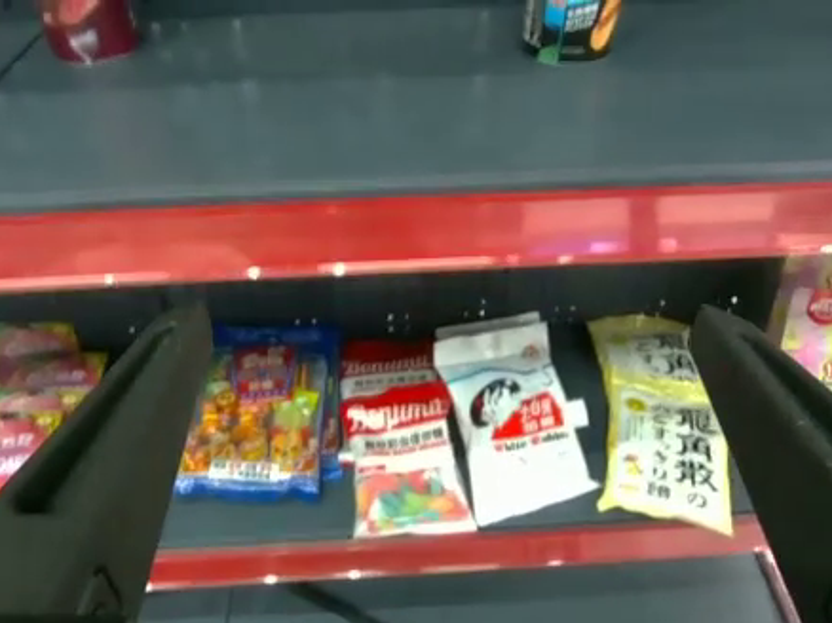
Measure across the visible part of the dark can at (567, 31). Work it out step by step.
Physical size ≈ 6.2 cm
Endpoints: (525, 31), (614, 31)
Size in the image = 614 - 525 = 89 px
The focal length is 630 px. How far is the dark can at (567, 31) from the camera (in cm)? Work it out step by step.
Depth = focal length * physical size / size in the image = 630 * 6.2 / 89 = 43.9 cm
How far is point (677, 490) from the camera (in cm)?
64.9
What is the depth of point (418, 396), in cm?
70.3
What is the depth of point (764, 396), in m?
0.102
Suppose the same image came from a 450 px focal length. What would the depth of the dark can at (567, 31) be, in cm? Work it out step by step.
Depth = focal length * physical size / size in the image = 450 * 6.2 / 89 = 31.3 cm
